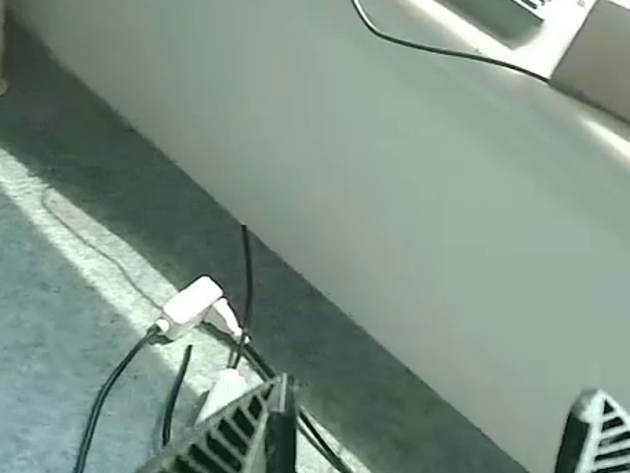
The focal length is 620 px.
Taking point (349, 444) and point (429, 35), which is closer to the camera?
point (429, 35)

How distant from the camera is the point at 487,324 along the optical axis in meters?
0.455

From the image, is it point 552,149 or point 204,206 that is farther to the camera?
point 204,206

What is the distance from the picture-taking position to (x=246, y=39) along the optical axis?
1.628ft

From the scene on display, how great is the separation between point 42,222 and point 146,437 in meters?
0.201

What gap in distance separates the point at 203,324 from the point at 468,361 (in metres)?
0.209

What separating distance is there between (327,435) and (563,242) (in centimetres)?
21.4

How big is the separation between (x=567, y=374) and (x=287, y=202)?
26.0 centimetres

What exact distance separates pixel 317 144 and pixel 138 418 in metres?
0.239

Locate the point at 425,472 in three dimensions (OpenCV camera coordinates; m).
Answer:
(0.082, 0.176, 0.452)

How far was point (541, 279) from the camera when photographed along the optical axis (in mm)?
413

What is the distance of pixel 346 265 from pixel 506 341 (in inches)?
5.67

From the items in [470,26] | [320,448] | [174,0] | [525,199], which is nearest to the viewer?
[470,26]

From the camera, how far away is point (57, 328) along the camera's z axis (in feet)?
1.443

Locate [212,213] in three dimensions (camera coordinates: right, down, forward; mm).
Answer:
(-93, -21, 574)

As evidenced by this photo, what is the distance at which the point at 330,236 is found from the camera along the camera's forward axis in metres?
0.518

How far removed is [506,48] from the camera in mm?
354

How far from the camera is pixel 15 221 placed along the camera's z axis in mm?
495

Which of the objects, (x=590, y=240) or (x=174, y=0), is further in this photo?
(x=174, y=0)

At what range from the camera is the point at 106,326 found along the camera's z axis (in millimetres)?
454

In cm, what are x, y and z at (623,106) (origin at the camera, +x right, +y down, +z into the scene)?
(16.6, -7.0, 33.4)

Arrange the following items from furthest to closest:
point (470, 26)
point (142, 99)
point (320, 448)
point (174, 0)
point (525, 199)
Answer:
point (142, 99) → point (174, 0) → point (320, 448) → point (525, 199) → point (470, 26)

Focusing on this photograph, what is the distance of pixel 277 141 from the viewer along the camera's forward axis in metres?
0.514
